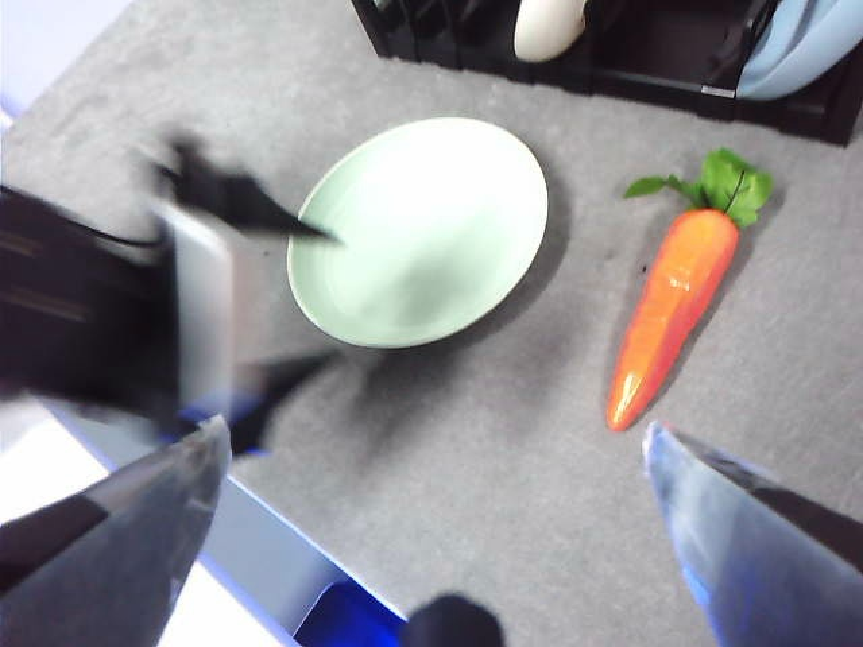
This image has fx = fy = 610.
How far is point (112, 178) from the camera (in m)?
0.633
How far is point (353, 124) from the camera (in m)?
0.554
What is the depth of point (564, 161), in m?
0.455
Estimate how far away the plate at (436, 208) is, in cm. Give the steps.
Real size ≈ 20.0 cm
Edge pixels: (305, 312), (531, 153)
Apparent size = √((531 − 305)² + (312 − 153)²) = 276 px
Depth = focal length × real size ÷ apparent size = 610 × 20.0 ÷ 276 = 44.2 cm
